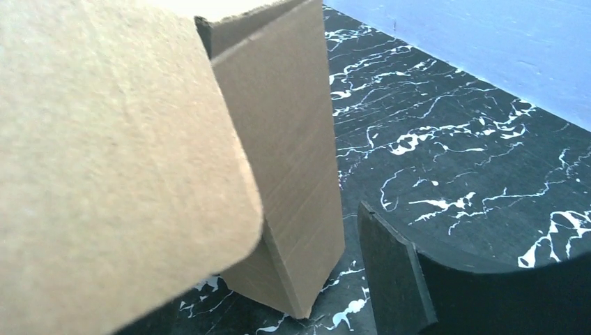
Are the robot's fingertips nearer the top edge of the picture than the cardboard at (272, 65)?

No

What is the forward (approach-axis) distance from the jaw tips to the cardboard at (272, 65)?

Approx. 2.9 centimeters

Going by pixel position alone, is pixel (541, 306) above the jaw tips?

No

